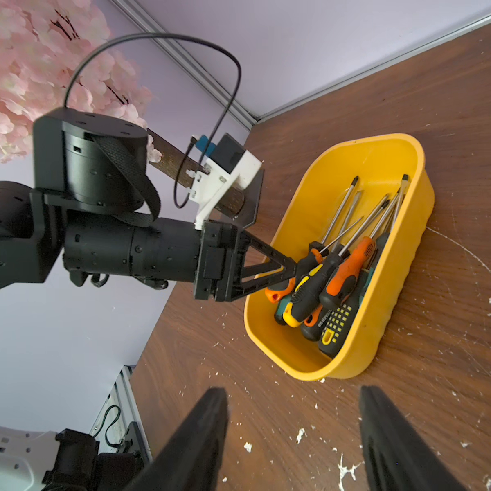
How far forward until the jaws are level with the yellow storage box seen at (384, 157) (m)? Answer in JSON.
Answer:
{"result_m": 0.266}
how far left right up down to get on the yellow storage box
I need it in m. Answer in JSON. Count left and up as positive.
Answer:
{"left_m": -0.117, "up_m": 0.032}
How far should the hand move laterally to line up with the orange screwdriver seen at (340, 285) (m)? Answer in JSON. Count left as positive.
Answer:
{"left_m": -0.061}
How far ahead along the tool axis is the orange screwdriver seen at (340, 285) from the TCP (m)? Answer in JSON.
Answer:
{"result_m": 0.179}
